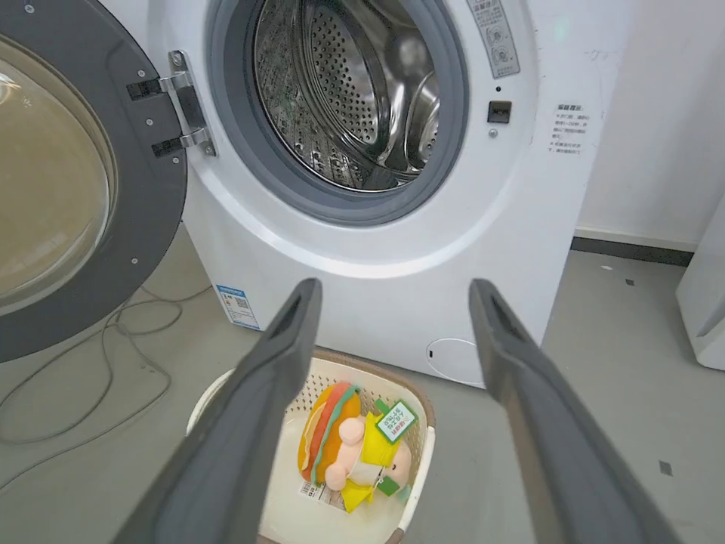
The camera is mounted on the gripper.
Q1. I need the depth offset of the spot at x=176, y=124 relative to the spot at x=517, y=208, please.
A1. about 106mm

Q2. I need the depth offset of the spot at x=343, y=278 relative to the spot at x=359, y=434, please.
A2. about 84mm

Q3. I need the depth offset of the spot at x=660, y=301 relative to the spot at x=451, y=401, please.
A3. about 124mm

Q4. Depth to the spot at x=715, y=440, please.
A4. about 539mm

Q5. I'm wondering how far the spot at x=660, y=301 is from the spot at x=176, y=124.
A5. about 994mm

